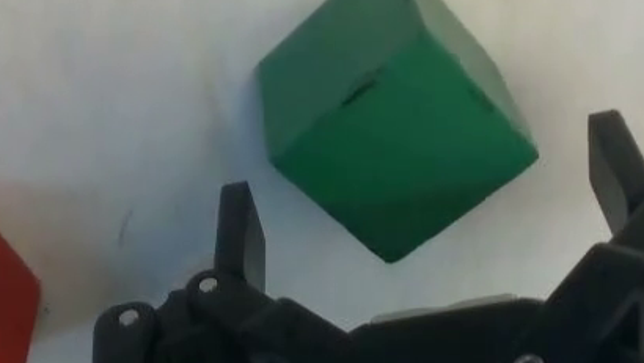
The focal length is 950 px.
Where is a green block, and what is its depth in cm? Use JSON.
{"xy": [395, 121], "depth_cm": 22.3}
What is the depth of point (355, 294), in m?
0.328
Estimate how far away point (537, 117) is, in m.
0.286
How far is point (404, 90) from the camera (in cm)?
21.7
